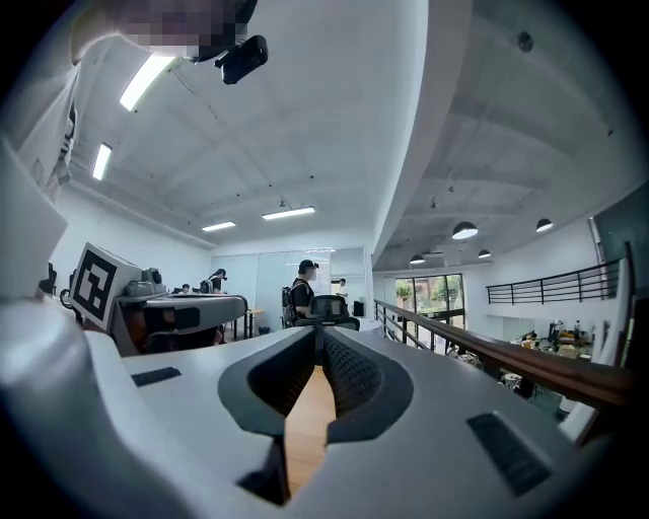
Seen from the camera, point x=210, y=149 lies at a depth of 219.7 cm.
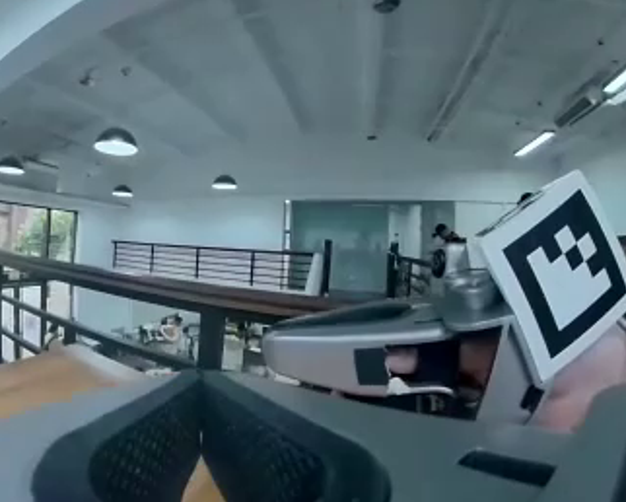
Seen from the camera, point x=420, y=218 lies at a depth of 676.3 cm.
